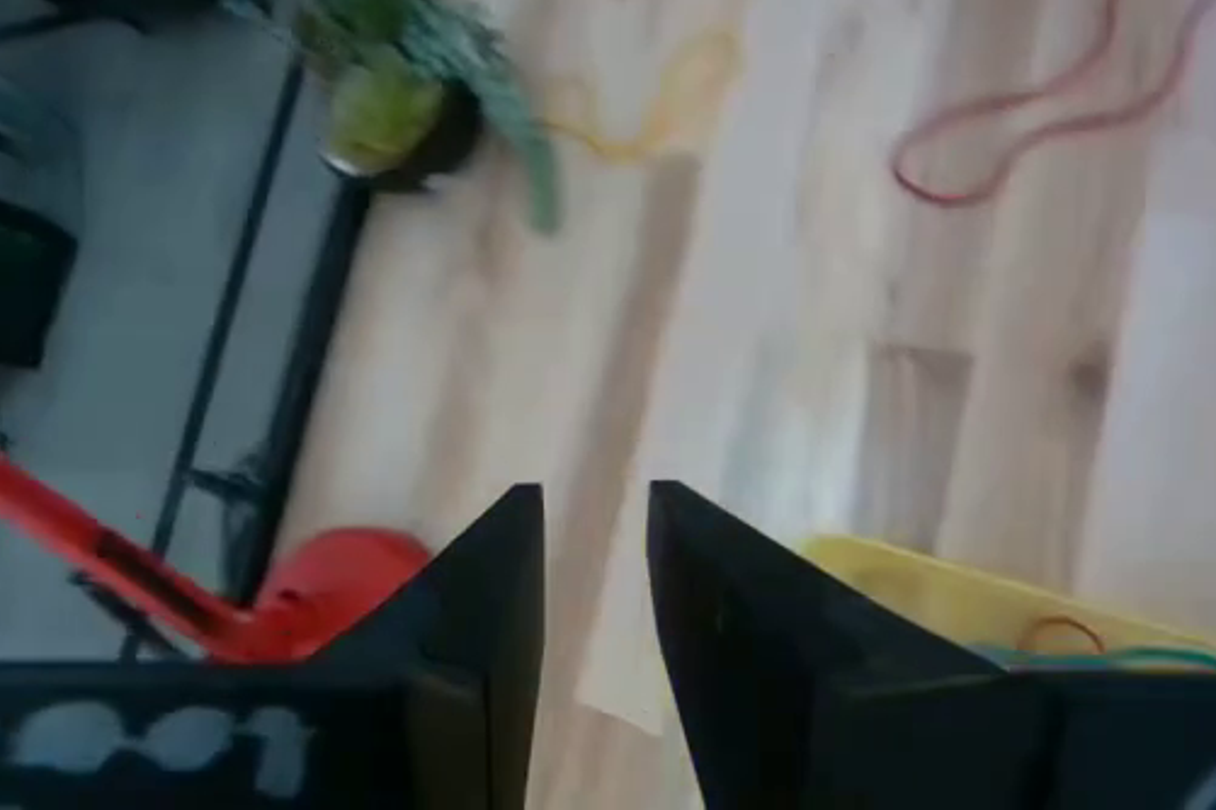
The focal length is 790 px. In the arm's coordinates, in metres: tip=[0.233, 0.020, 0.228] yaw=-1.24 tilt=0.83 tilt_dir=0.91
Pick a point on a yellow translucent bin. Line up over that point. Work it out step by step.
Yellow translucent bin: pixel (979, 607)
Going straight down, the gripper lands at: (876, 597)
Gap right in the picture ≈ 0.034 m
Gap up in the picture ≈ -0.004 m
Picture right, in the arm's axes = (cos(yaw), sin(yaw)) = (cos(-1.24), sin(-1.24)) = (0.325, -0.946)
Picture up, in the arm's axes = (-sin(yaw), cos(yaw)) = (0.946, 0.325)
Move = gap right × picture right + gap up × picture up = 0.034 × (0.325, -0.946) + (-0.004) × (0.946, 0.325) = (0.007, -0.033) m
Goal = tip + move = (0.233, 0.020) + (0.007, -0.033) = (0.240, -0.013) m
Length of the move = √(0.007² + (-0.033)²) = 0.034 m
Lined up before the move (within 0.02 m)? 0.034 ≥ 0.02, so no
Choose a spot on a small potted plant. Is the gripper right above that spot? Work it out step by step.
Small potted plant: pixel (408, 59)
Going straight down, the gripper lands at: (876, 597)
Gap right in the picture ≈ -0.184 m
Gap up in the picture ≈ 0.279 m
Picture right, in the arm's axes = (cos(yaw), sin(yaw)) = (cos(-1.24), sin(-1.24)) = (0.325, -0.946)
Picture up, in the arm's axes = (-sin(yaw), cos(yaw)) = (0.946, 0.325)
Move = gap right × picture right + gap up × picture up = -0.184 × (0.325, -0.946) + 0.279 × (0.946, 0.325) = (0.204, 0.265) m
Goal = tip + move = (0.233, 0.020) + (0.204, 0.265) = (0.437, 0.285) m
Length of the move = √(0.204² + 0.265²) = 0.334 m
Lined up (within 0.02 m)? 0.334 ≥ 0.02, so no
